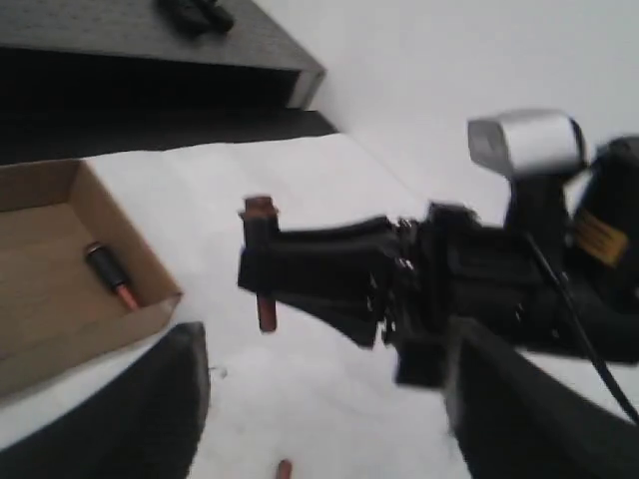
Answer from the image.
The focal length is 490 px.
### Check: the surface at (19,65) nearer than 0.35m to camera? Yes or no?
No

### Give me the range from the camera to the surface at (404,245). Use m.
About 0.240m

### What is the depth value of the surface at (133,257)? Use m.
About 0.381m

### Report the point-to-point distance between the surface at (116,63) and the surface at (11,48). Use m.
About 0.102m

